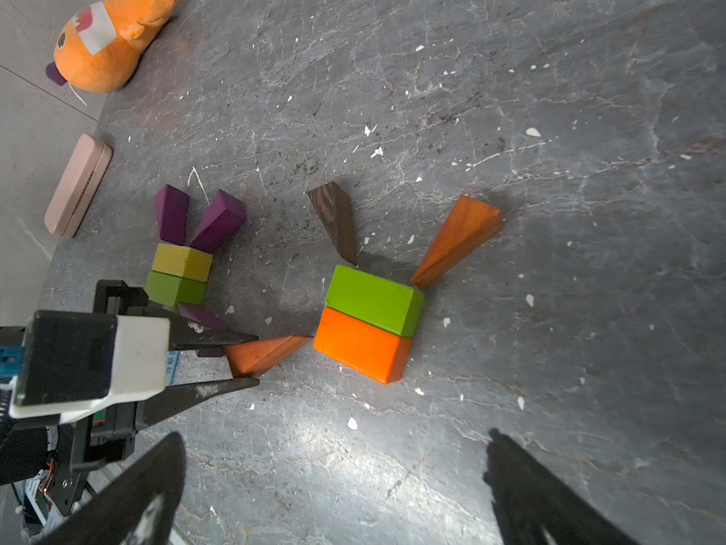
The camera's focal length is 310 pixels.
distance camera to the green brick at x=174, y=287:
294 millimeters
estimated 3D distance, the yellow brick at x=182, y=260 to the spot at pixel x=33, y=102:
562 millimeters
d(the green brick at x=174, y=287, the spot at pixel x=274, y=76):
242 millimeters
